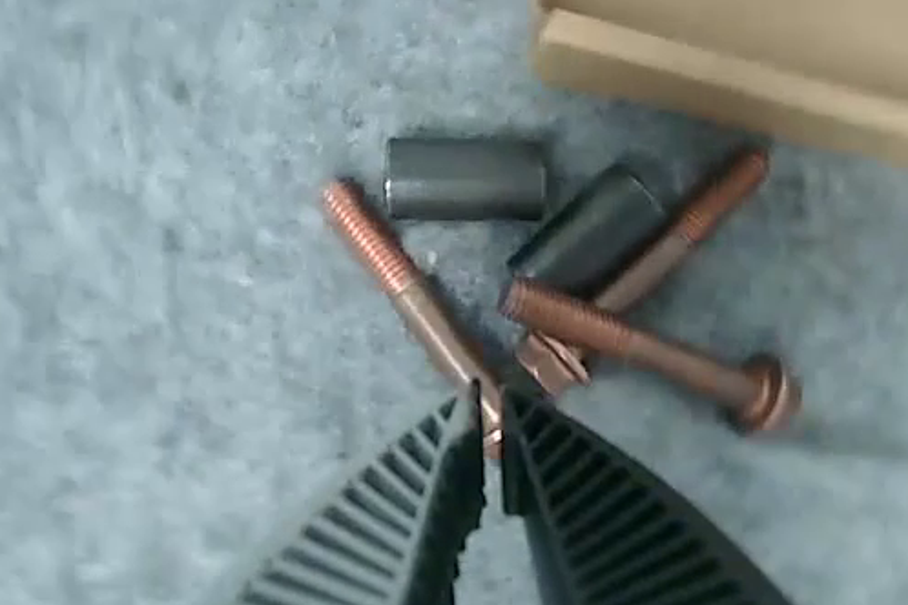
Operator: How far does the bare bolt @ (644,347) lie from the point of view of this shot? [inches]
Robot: Approximately 7.0 inches.
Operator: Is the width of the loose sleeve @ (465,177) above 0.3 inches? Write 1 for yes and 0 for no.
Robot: 1
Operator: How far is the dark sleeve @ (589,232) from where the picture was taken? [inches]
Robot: 7.1 inches or so.
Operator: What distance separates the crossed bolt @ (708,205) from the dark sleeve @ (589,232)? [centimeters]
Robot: I get 2.8 centimeters.
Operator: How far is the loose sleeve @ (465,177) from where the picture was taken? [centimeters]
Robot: The depth is 17.5 centimeters.
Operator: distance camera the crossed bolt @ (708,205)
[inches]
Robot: Looks like 7.3 inches.
